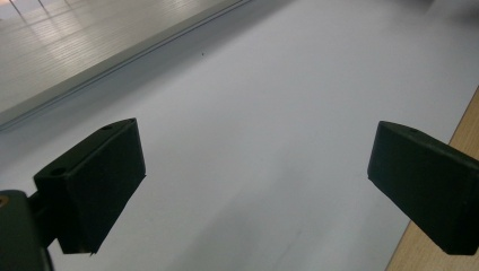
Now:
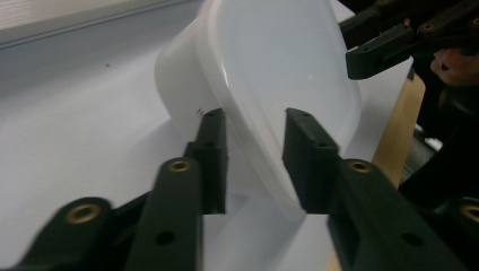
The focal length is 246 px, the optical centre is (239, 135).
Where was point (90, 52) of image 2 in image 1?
[191, 48]
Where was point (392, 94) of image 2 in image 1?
out of view
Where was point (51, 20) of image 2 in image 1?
[165, 31]
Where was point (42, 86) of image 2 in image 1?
[166, 73]
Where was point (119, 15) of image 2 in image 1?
[206, 20]
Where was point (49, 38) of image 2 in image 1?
[165, 45]
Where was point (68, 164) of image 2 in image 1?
[189, 117]
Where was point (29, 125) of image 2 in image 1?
[163, 97]
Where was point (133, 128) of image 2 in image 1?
[229, 90]
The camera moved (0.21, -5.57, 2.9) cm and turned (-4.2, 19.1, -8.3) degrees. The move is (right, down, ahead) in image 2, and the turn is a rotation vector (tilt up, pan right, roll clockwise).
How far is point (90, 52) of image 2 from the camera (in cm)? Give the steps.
In image 1: (191, 48)
Lens distortion: small
With the camera's turn undone = (191, 48) rotated by (4.2, -19.1, 8.3) degrees = (111, 1)
Disparity in y = 1 - 52 = -51 px
Pixels from centre = 1 - 135 = -134 px
Depth = (focal length × move down - pixels from centre × move ahead) / disparity = (246 × (-5.57) - (-134) × 2.9) / (-51) = (-1370.22 - (-388.6)) / (-51) = -981.62 / (-51) = 19.2 cm
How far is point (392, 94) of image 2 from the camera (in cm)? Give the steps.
In image 1: out of view, so can't triangulate
Depth by eye ≈ 33.1 cm
